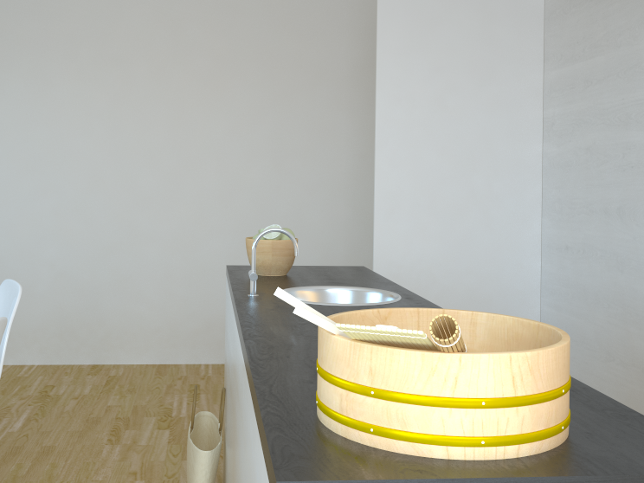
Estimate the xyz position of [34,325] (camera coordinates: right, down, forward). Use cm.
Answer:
(-203, 59, 536)

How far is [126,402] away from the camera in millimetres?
4543

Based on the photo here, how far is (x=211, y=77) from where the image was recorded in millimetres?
5410

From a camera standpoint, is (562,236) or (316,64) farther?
(316,64)

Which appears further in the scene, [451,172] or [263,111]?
[263,111]

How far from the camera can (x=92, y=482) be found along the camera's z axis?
3354mm

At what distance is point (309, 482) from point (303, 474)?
0.02m

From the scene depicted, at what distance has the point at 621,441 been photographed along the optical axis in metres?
1.13

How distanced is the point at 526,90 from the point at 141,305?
2.99m

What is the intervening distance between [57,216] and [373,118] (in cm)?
238

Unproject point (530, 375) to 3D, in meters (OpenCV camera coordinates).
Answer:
(0.27, 0.17, 1.05)

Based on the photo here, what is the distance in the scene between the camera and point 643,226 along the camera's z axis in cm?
342

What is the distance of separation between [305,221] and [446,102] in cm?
166

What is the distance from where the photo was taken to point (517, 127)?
4.36 metres

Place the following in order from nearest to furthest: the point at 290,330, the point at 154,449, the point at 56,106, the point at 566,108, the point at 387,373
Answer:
1. the point at 387,373
2. the point at 290,330
3. the point at 154,449
4. the point at 566,108
5. the point at 56,106

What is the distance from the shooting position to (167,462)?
362cm

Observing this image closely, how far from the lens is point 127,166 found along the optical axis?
5369 millimetres

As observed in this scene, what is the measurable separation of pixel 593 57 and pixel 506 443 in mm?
3200

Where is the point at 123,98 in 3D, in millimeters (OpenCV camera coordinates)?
(-1415, -1018, 5327)

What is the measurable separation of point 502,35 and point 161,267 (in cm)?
280

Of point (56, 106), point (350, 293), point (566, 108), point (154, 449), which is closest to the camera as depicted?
point (350, 293)

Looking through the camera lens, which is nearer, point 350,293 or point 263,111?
point 350,293

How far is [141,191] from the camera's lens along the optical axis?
5399 millimetres
